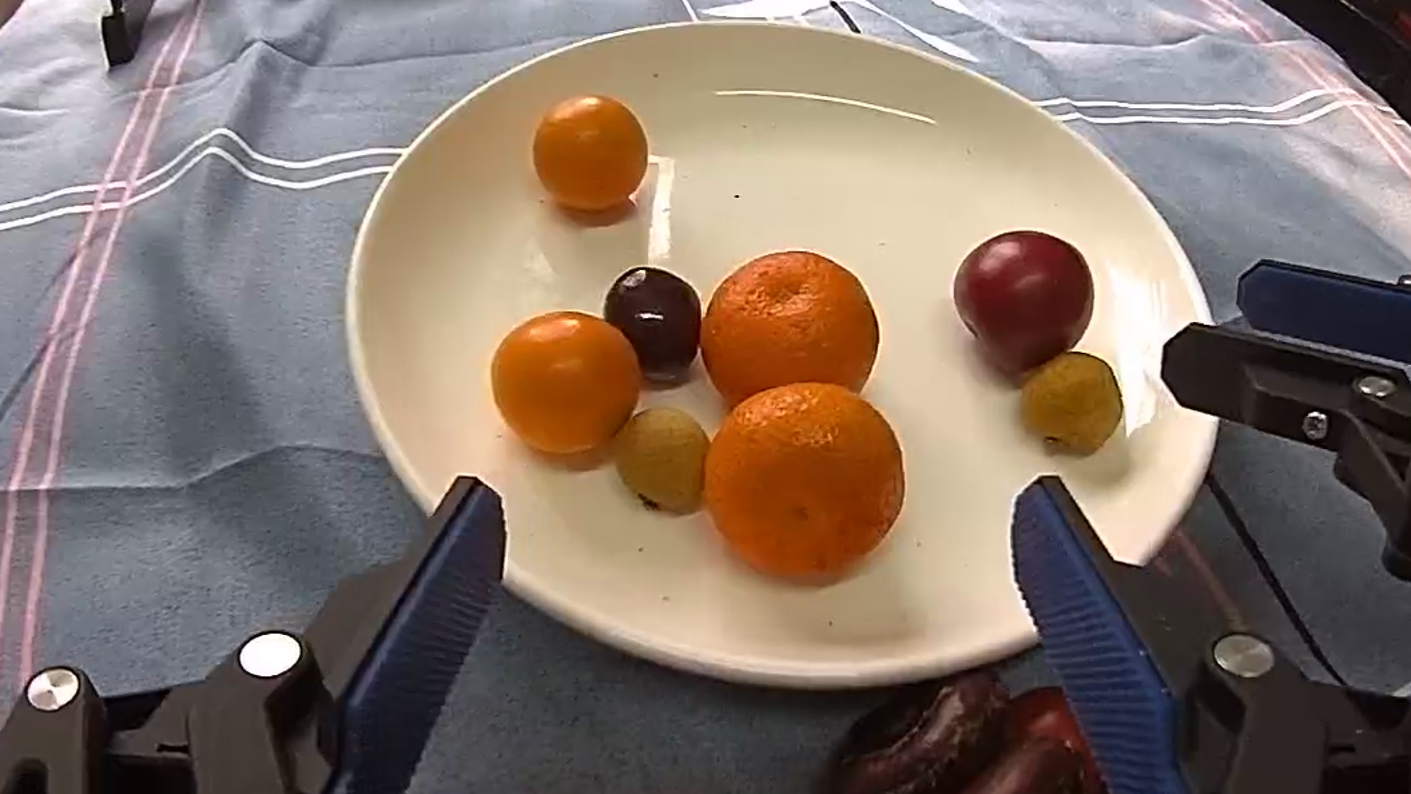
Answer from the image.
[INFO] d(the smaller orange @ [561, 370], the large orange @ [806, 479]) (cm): 6.3
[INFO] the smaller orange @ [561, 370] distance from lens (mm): 187
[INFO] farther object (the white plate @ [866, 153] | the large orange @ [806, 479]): white plate
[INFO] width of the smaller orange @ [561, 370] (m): 0.036
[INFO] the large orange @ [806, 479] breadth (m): 0.043
